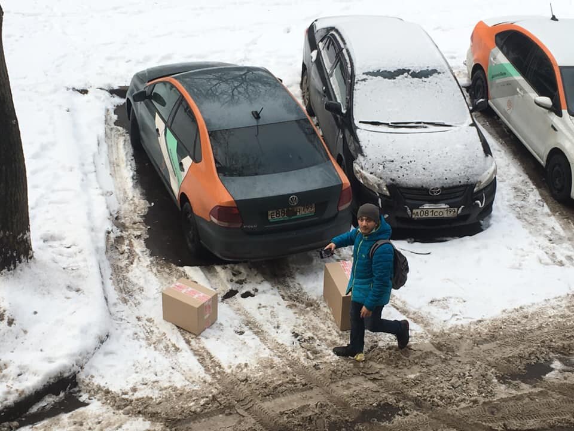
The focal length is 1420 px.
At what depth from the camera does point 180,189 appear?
15867 mm

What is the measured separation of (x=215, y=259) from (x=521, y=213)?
15.2ft

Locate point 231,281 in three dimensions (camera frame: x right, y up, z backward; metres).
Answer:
(-0.59, -0.71, -15.21)

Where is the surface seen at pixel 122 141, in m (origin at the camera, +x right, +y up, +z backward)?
(-2.40, 1.08, -20.72)

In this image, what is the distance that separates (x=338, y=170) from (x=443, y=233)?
2555 millimetres

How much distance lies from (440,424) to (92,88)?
13.2 meters

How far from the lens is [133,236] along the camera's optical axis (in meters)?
16.6

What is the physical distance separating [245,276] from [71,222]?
2162mm

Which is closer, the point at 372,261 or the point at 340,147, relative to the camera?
the point at 372,261

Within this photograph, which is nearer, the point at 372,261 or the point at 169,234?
the point at 372,261

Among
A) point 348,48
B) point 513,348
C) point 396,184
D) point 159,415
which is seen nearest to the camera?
point 159,415

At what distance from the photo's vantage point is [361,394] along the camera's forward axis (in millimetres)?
12148

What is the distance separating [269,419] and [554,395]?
2565mm

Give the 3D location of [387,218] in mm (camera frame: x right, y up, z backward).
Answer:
(1180, -39, -16656)

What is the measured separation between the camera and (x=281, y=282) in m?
15.3

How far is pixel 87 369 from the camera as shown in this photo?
12.4m

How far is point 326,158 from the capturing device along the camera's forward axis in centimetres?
1569

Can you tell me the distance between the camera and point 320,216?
14875 mm

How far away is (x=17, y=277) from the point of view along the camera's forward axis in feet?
43.8

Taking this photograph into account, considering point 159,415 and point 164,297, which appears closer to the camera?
point 159,415

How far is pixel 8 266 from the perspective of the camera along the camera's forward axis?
43.4ft

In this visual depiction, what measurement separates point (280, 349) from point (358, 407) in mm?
1536

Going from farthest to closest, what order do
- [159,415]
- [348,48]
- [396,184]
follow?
[348,48], [396,184], [159,415]
